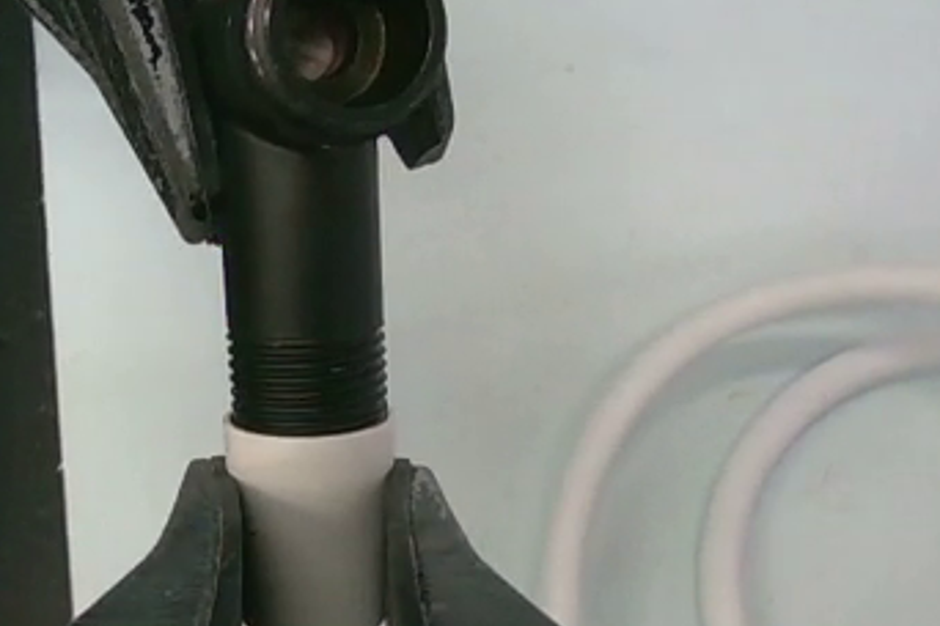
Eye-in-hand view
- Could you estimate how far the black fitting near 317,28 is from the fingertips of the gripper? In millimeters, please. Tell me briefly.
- My estimate: 63 millimeters.
